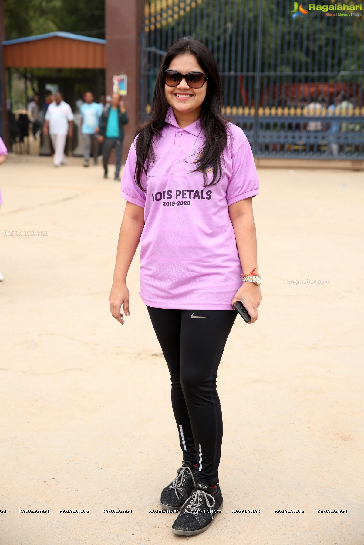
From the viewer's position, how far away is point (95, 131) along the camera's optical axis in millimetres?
14773

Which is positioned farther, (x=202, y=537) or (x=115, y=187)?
(x=115, y=187)

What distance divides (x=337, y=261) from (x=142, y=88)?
9.97 meters

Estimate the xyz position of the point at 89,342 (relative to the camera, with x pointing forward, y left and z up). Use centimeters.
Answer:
(416, 63, -47)

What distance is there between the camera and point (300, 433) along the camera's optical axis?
304 centimetres

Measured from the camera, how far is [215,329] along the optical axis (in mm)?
2236

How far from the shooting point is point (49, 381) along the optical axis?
357 cm

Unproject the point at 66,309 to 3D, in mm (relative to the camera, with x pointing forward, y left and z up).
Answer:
(4770, 894, -289)

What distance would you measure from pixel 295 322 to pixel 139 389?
5.09 ft

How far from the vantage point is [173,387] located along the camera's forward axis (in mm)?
2480

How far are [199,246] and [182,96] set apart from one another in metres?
0.55

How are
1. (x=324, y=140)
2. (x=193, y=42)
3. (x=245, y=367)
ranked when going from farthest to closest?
(x=324, y=140), (x=245, y=367), (x=193, y=42)

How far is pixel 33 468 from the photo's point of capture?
8.90 feet

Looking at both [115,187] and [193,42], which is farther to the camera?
[115,187]

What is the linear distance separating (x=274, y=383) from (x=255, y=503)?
1136mm

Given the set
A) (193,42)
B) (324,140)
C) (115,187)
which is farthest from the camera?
(324,140)

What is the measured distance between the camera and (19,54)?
1571 centimetres

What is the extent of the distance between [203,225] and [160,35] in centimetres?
2000

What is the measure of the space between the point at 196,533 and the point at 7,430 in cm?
118

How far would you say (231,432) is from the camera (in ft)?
10.0

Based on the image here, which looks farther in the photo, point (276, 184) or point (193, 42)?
point (276, 184)

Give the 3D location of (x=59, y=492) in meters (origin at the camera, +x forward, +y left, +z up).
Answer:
(2.55, 0.50, -0.91)

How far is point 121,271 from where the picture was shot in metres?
2.47
